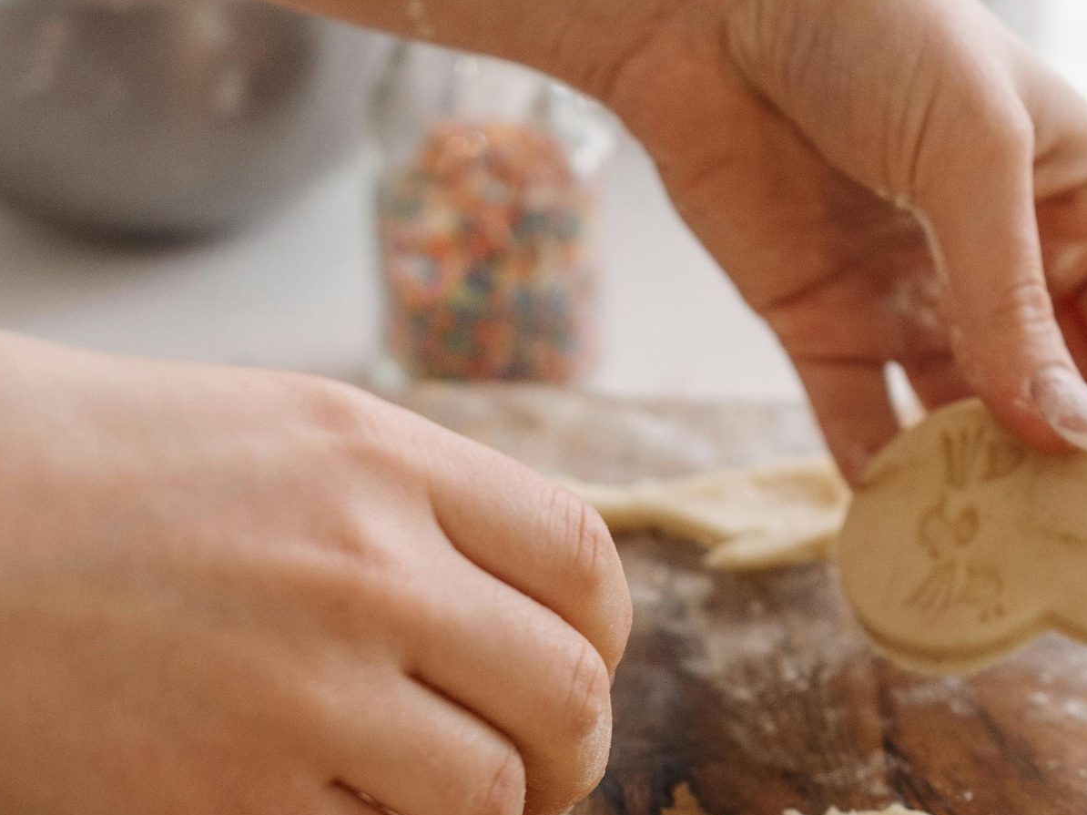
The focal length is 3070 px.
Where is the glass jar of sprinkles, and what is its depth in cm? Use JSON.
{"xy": [486, 219], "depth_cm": 67.7}
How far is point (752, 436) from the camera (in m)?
0.64
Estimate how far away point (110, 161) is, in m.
0.71
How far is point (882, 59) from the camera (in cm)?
53.3
